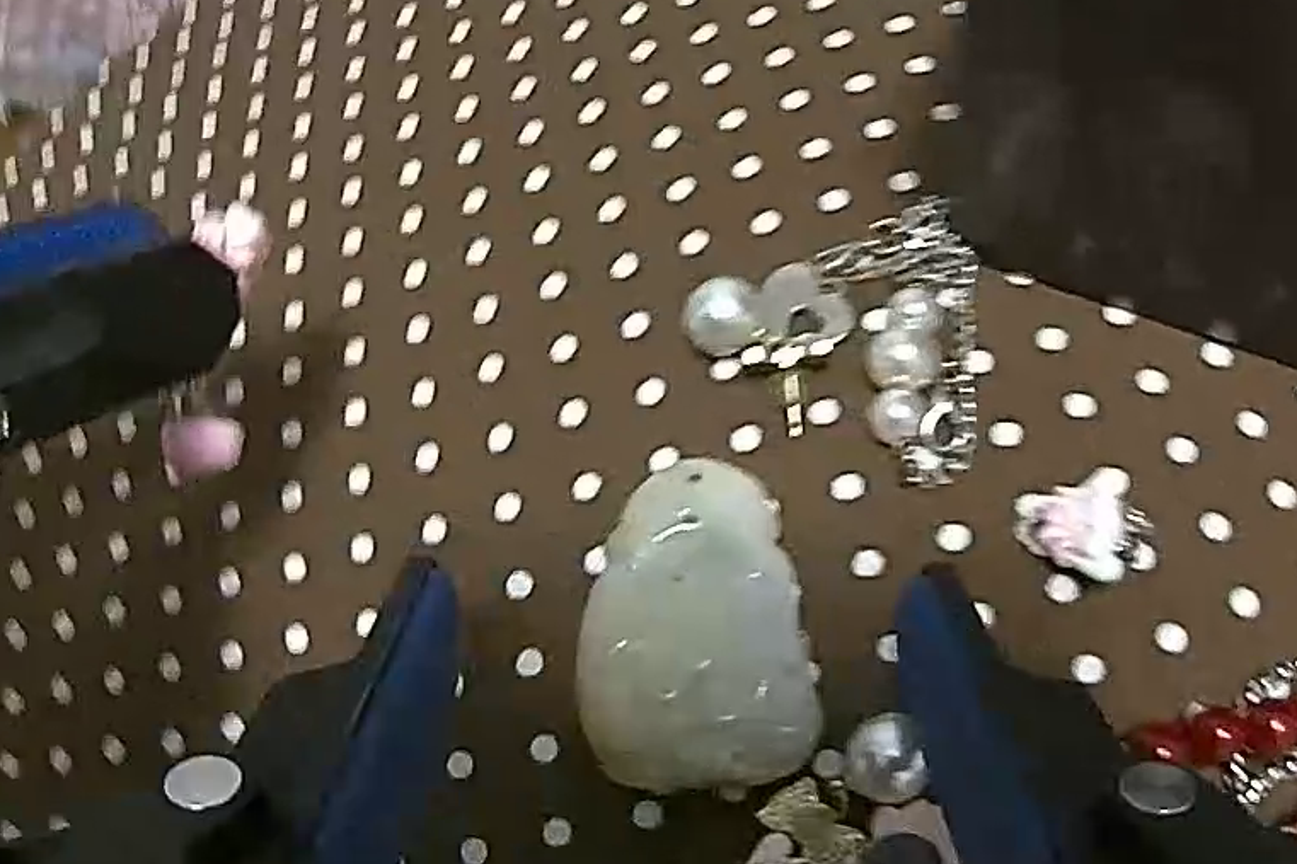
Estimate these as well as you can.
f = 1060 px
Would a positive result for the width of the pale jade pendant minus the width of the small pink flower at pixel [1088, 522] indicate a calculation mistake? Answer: no
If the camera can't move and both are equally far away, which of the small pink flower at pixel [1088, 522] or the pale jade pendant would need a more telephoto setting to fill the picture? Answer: the small pink flower
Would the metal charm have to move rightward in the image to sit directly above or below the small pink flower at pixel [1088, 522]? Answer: yes
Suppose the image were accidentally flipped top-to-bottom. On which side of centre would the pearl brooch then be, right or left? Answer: right
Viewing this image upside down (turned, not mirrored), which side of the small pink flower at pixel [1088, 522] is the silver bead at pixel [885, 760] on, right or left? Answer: right
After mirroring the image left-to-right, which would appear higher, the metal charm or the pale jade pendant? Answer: the pale jade pendant
